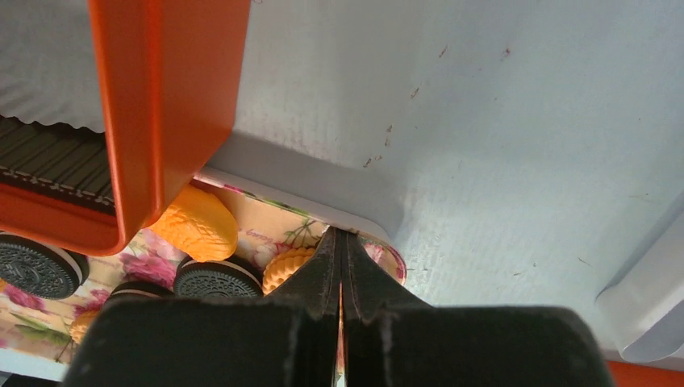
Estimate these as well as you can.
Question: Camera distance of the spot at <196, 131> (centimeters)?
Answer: 9.9 cm

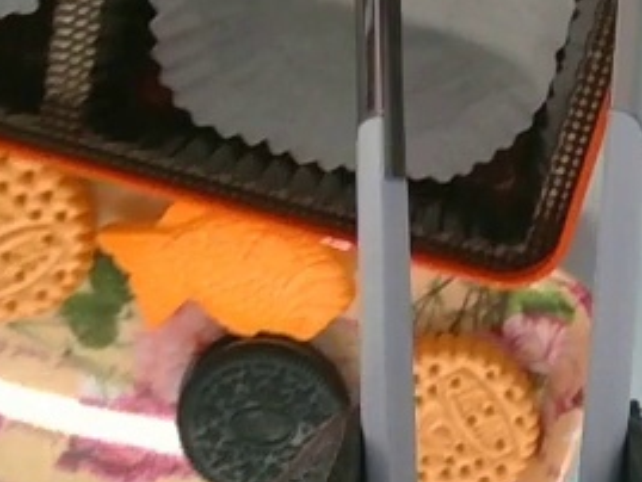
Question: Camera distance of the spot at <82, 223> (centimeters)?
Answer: 26.7 cm

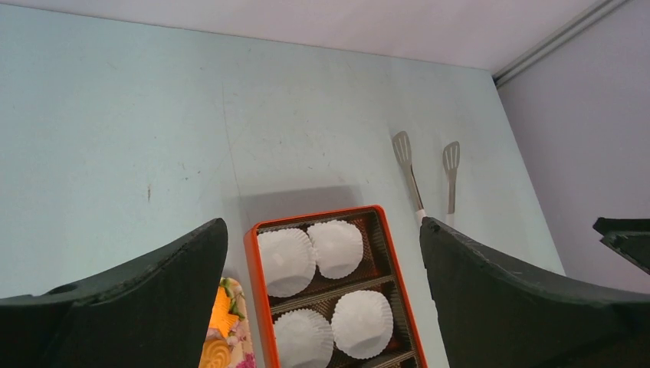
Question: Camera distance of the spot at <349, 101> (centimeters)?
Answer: 60.7 cm

